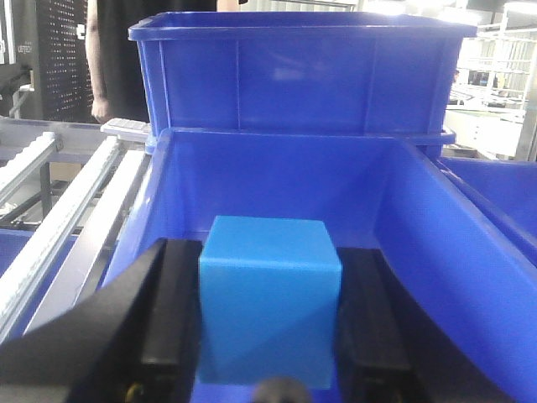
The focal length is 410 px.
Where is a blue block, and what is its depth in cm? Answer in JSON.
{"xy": [270, 297], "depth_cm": 10.6}
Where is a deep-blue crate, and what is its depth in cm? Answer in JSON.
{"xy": [419, 253], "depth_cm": 52.1}
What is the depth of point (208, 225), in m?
0.64
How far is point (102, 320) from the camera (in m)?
0.08
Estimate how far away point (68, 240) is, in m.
0.69
